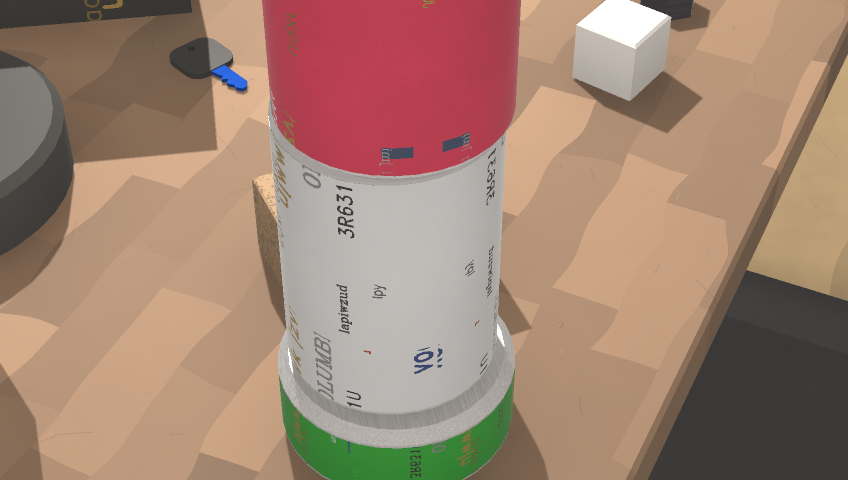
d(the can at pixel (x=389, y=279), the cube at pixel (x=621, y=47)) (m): 0.261
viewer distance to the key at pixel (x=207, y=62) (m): 0.724
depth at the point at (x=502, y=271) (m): 0.620
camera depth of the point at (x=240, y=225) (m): 0.641
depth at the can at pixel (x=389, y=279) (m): 0.469
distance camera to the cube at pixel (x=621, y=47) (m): 0.689
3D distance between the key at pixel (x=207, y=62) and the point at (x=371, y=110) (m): 0.325
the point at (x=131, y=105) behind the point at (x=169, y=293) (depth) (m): 0.093
